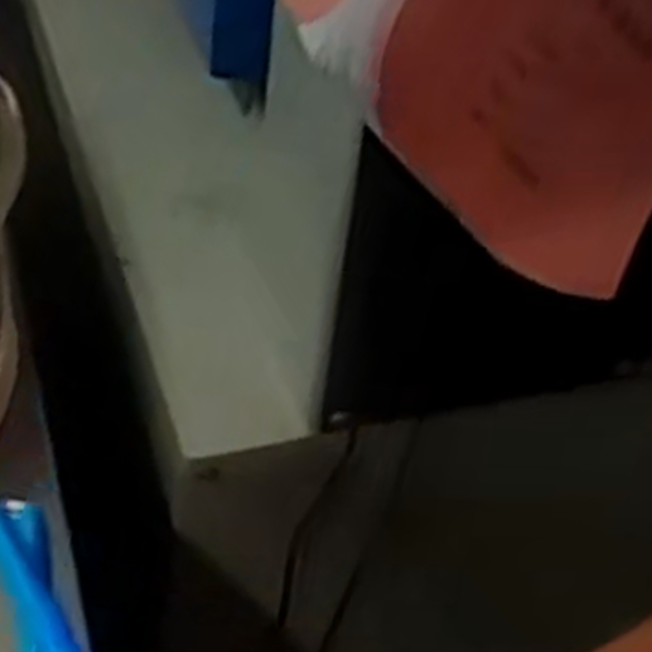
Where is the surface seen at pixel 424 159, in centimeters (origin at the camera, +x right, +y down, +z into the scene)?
(3.5, -6.0, 51.0)

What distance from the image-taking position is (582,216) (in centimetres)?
55.2

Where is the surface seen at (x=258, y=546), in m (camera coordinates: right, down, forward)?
(-0.033, 0.109, 0.689)

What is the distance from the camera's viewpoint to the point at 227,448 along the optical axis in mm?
658

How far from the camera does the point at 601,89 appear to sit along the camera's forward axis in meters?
0.529

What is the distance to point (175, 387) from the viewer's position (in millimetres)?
636

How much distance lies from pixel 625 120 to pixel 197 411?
0.755 feet

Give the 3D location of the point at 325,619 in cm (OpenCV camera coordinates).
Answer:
(-0.1, 15.9, 75.4)

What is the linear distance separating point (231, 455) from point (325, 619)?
14.1 cm

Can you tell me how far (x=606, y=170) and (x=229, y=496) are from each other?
240 mm

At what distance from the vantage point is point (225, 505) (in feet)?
2.208

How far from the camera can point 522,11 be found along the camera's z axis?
49.2 cm

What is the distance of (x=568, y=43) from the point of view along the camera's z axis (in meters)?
0.510

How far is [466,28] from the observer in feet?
1.591

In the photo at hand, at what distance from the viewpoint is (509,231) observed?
1.756ft
